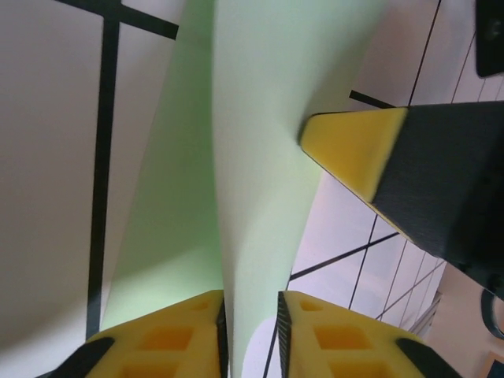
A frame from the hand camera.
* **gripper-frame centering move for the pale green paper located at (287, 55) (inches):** 0.5 right, 2.6 up
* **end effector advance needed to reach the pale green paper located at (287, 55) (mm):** 58
